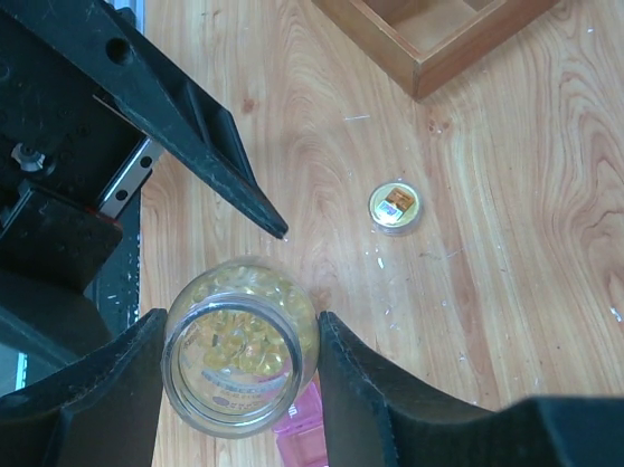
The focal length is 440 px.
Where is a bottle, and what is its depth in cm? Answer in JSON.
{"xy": [239, 358], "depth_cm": 12.4}
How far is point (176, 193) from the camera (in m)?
0.409
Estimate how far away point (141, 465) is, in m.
0.111
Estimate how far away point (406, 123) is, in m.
0.359
